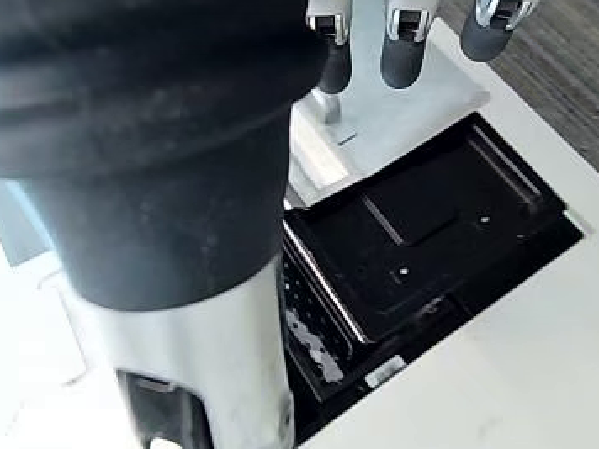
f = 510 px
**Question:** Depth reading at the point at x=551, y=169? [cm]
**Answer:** around 96.3 centimeters

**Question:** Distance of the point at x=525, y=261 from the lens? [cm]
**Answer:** around 87.3 centimeters

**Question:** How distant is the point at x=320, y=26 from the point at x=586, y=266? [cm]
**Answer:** around 87.4 centimeters

